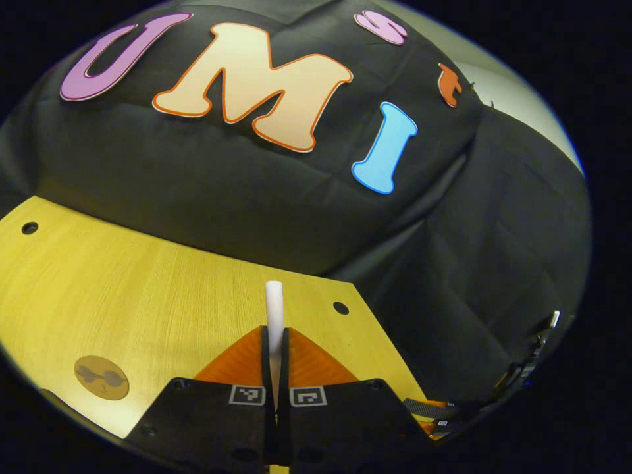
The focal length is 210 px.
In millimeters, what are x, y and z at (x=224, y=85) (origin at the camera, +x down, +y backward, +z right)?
(-339, -280, -156)

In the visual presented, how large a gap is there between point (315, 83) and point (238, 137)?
225 mm

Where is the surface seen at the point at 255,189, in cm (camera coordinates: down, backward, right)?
(-12.4, -45.8, -13.7)

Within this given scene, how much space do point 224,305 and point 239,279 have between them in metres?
0.112

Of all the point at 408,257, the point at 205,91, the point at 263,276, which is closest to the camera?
the point at 205,91

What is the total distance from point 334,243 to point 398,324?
512mm

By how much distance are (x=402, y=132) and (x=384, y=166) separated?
0.457ft

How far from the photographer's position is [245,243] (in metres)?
0.542

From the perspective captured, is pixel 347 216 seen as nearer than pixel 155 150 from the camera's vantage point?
No

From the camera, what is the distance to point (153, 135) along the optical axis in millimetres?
277

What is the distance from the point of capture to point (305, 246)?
638mm

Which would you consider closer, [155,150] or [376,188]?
[155,150]

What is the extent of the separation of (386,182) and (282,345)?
608mm

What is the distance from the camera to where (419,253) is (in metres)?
0.786

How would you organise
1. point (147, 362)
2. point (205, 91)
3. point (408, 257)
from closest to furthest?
1. point (147, 362)
2. point (205, 91)
3. point (408, 257)

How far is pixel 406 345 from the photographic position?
70.8cm

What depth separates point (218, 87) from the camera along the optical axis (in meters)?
0.276

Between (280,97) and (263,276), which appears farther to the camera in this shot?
(263,276)

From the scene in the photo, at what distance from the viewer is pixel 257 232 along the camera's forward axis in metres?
0.536

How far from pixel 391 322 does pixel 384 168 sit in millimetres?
701

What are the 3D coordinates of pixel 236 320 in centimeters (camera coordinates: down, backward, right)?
(18.8, -36.0, -14.9)

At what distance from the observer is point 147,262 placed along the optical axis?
34.3 centimetres

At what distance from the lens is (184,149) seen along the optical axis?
32.9cm
